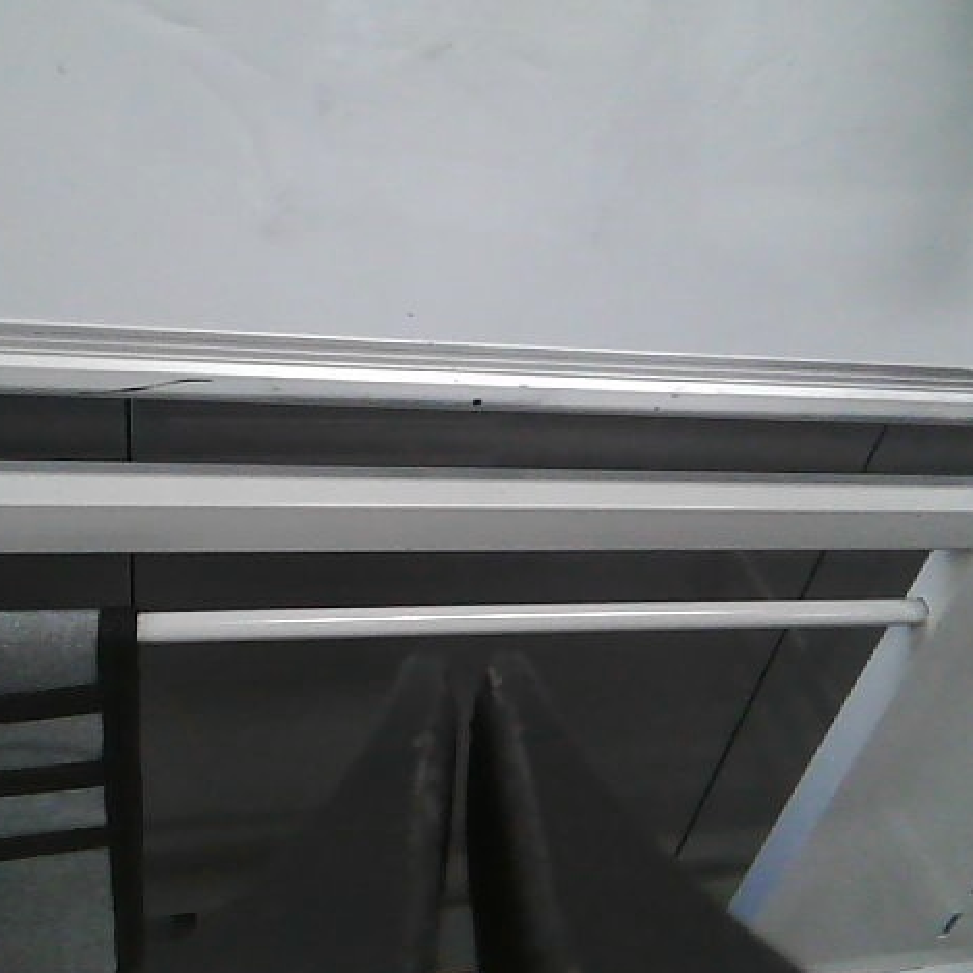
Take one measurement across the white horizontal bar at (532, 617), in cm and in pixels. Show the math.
True span: about 28.9 cm
Endpoints: (137, 628), (925, 608)
Apparent span = sqrt((925 - 137)^2 + (628 - 608)^2) = 788 px
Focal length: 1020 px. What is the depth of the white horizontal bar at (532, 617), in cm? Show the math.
Depth = focal length * true span / apparent span = 1020 * 28.9 / 788 = 37.4 cm
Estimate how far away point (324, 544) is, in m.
0.312
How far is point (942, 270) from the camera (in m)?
0.297
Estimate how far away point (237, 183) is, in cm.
24.4
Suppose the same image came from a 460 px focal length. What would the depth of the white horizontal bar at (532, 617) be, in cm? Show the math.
Depth = focal length * true span / apparent span = 460 * 28.9 / 788 = 16.9 cm
